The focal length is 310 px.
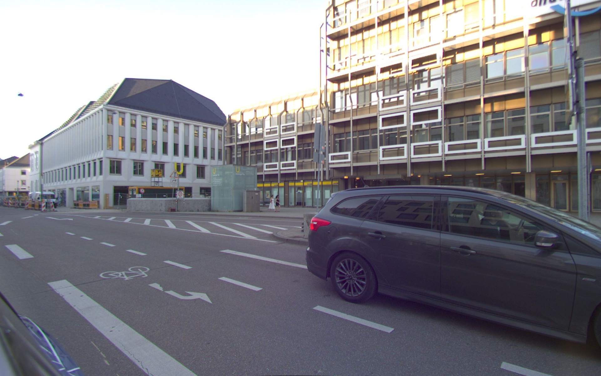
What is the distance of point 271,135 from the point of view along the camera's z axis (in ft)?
120

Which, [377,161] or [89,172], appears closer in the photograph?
[377,161]

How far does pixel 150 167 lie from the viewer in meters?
44.8

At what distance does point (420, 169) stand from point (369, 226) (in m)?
22.9

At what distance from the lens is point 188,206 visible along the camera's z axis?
92.4 feet

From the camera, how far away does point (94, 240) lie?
32.2 feet

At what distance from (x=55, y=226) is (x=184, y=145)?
3552cm

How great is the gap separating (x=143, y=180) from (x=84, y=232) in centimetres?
3471

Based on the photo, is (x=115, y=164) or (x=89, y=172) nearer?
(x=115, y=164)

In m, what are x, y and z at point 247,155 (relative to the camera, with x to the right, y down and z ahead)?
(-6.54, -4.03, 41.91)

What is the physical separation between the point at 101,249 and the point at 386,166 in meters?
22.7

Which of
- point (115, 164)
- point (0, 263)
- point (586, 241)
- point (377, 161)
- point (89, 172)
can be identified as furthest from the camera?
point (89, 172)

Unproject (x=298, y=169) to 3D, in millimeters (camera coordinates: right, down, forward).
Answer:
(249, -1920, 35272)

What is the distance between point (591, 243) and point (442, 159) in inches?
867

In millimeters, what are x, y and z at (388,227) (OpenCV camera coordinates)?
(1104, 464, 3718)

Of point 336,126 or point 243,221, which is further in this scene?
point 336,126

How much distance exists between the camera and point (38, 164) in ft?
220

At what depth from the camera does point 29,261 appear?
671 centimetres

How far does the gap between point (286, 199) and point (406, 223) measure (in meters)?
33.3

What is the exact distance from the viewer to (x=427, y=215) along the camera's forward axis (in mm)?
3554

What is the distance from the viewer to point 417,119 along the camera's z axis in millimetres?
24994

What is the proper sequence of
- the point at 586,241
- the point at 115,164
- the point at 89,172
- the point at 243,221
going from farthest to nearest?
the point at 89,172, the point at 115,164, the point at 243,221, the point at 586,241

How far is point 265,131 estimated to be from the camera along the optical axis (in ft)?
123
